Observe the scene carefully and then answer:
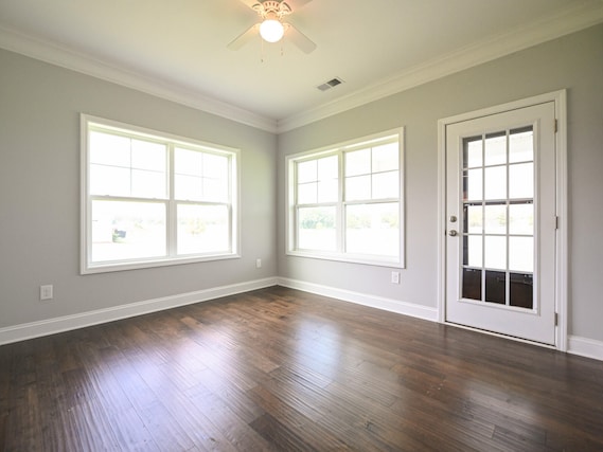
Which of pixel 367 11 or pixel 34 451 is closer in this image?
pixel 34 451

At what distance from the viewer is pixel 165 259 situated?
325 cm

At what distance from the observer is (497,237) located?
8.61ft

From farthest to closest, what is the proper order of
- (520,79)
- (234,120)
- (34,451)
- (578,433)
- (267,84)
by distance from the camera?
(234,120) → (267,84) → (520,79) → (578,433) → (34,451)

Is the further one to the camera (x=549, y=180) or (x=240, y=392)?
(x=549, y=180)

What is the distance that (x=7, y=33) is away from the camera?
7.13 ft

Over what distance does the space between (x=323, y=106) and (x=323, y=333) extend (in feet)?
9.74

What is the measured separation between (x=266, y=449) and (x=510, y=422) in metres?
1.28

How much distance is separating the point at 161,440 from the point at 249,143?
3692 millimetres

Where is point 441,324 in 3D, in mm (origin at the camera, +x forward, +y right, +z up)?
(2874, 1419, -1010)

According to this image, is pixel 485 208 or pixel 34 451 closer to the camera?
pixel 34 451

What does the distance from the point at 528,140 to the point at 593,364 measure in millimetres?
1809

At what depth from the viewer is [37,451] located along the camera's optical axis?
3.87 feet

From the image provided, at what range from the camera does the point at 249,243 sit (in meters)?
4.18

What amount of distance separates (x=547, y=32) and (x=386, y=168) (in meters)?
1.69

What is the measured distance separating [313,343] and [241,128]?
124 inches

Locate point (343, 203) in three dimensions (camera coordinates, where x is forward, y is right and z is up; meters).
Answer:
(3.80, 0.57, 0.31)

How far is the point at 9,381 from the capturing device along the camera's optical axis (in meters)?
1.69

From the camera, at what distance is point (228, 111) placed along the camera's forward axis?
3.80 m

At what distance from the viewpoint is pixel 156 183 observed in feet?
10.7

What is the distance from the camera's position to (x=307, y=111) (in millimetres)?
4023

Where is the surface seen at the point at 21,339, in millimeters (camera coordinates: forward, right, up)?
(2269, -2479, -1002)

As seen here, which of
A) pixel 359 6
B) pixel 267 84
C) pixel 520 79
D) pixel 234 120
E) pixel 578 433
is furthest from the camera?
pixel 234 120
